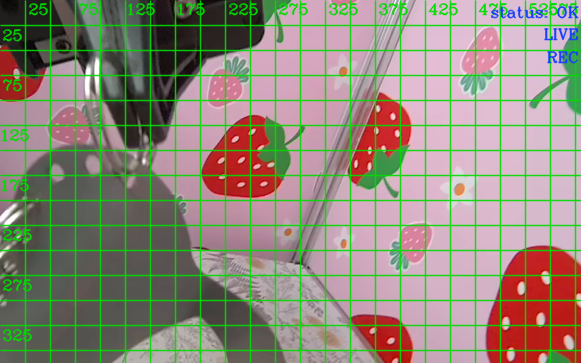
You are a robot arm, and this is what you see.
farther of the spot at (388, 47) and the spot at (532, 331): spot at (388, 47)
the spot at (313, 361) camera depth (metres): 0.643
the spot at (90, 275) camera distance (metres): 0.094
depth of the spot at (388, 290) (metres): 0.786
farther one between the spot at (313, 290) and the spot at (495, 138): spot at (313, 290)
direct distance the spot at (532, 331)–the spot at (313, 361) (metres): 0.282
